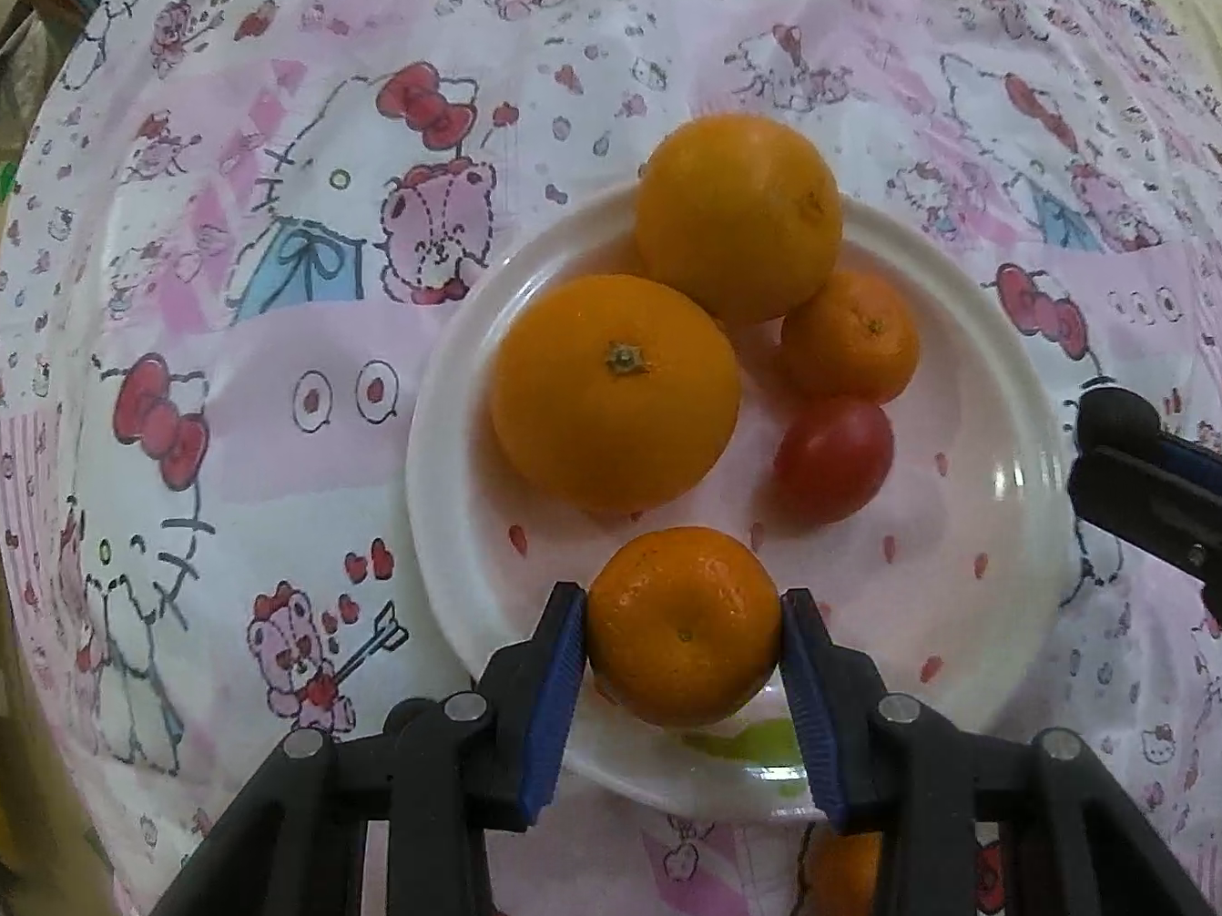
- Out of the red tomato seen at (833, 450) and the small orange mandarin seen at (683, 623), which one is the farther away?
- The red tomato is more distant.
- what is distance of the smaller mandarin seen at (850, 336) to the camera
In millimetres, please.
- It's about 155 mm away.
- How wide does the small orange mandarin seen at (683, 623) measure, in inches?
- 1.5 in, roughly.
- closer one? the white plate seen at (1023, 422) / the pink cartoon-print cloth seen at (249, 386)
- That would be the pink cartoon-print cloth.
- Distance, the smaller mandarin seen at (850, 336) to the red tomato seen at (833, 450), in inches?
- Close to 1.4 in.
